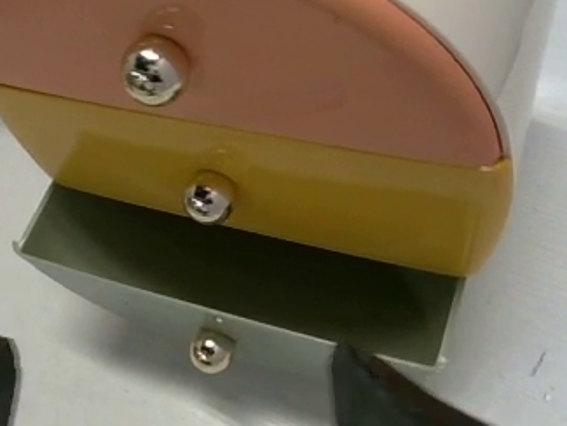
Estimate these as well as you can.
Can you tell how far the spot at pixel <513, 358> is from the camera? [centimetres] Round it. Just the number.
37

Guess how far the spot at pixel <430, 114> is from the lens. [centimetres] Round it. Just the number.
22

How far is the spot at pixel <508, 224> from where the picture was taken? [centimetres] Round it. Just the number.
41

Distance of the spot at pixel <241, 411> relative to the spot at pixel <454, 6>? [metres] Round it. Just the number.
0.25

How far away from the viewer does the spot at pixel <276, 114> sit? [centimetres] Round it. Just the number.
24

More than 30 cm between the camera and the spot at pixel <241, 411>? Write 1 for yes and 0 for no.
1

